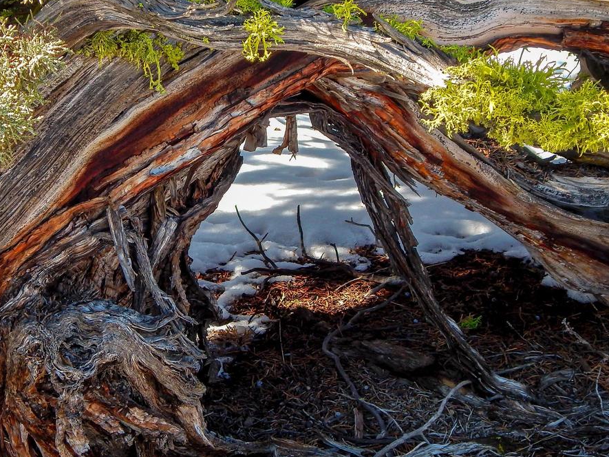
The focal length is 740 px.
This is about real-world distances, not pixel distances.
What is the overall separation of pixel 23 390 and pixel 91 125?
1.33 metres

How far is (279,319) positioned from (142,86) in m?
2.94

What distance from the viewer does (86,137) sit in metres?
3.53

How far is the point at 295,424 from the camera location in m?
4.95

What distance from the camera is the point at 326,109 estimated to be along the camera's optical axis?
4469mm

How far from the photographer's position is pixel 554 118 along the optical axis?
324 centimetres

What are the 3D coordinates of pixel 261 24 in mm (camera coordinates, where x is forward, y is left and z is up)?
(3088, 179, 852)

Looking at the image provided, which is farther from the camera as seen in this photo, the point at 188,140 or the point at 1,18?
the point at 188,140

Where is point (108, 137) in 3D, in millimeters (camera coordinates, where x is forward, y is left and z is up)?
(3608, 961, 443)

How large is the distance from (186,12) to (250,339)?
3.33 m

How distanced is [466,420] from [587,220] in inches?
58.5

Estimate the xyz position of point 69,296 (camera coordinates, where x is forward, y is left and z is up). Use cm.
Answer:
(393, 125, -36)

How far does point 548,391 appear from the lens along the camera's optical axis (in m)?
5.12

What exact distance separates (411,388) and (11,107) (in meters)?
3.56

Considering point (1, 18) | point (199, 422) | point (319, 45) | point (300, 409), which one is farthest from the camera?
point (300, 409)

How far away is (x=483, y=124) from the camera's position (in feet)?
11.1

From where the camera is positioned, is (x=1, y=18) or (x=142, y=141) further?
(x=142, y=141)

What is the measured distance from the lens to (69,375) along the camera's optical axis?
3.49 m

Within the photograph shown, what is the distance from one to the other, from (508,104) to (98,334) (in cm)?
219

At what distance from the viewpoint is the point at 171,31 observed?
311 centimetres

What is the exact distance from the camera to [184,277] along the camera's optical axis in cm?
514

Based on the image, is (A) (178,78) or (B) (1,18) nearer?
(B) (1,18)

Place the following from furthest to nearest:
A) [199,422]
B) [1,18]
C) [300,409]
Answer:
[300,409]
[199,422]
[1,18]
